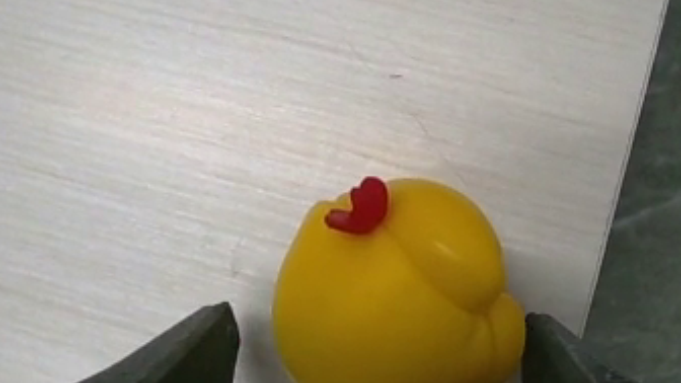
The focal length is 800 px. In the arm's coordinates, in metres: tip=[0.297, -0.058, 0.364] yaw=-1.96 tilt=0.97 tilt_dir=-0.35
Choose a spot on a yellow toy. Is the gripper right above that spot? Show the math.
Yellow toy: pixel (396, 317)
Spot straight below the gripper: (377, 324)
Gap right in the picture ≈ 0.005 m
Gap up in the picture ≈ 0.002 m
Picture right, in the arm's axes = (cos(yaw), sin(yaw)) = (cos(-1.96), sin(-1.96)) = (-0.379, -0.925)
Picture up, in the arm's axes = (-sin(yaw), cos(yaw)) = (0.925, -0.379)
Move = gap right · picture right + gap up · picture up = 0.005 · (-0.379, -0.925) + 0.002 · (0.925, -0.379) = (0.000, -0.005) m
Goal = tip + move = (0.297, -0.058) + (0.000, -0.005) = (0.297, -0.063) m
Length of the move = √(0.000² + (-0.005)²) = 0.005 m
Lined up (within 0.02 m)? 0.005 < 0.02, so yes
